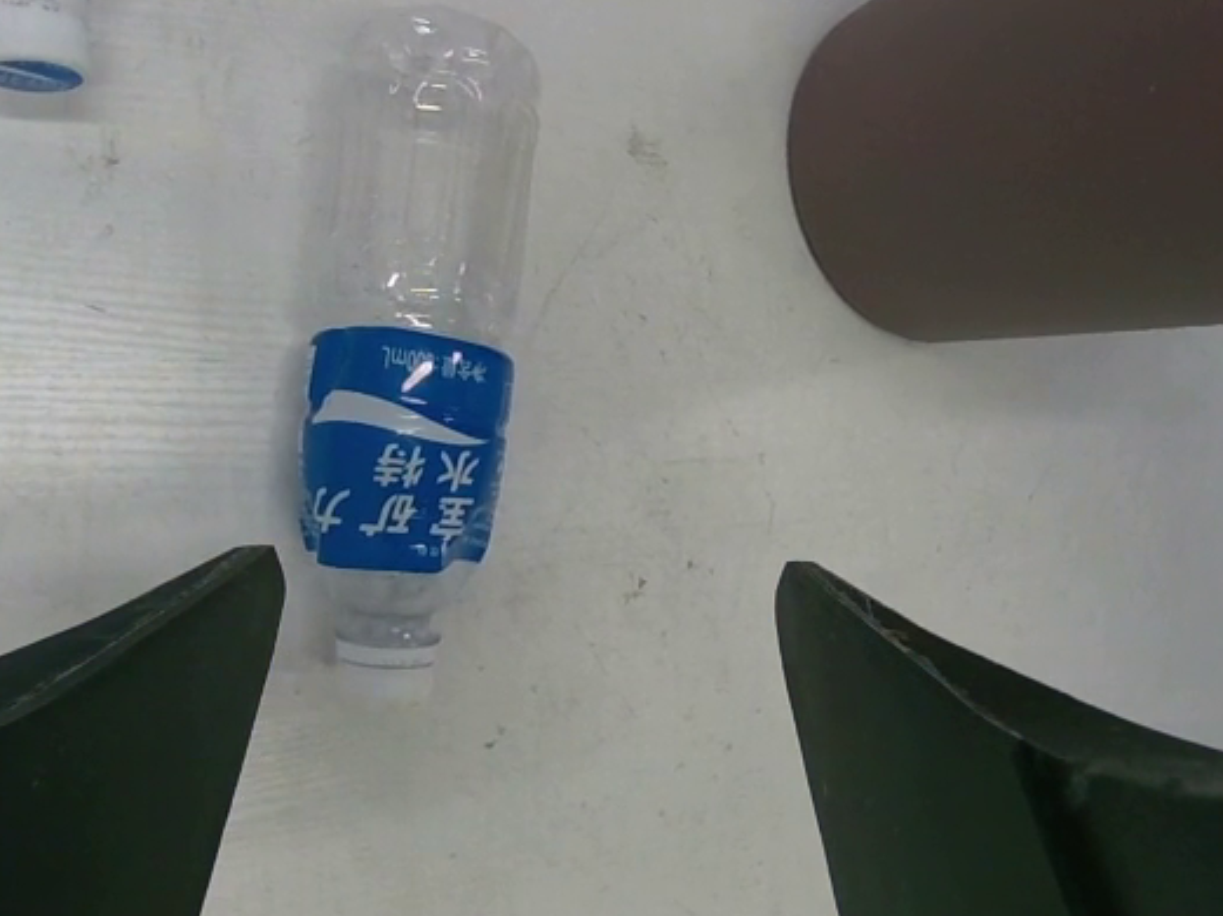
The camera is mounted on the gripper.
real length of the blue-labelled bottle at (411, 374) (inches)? Roughly 7.8 inches at its longest.
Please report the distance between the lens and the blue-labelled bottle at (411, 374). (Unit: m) Close to 0.259 meters.
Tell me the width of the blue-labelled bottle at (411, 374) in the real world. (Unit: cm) Approximately 5.8 centimeters.
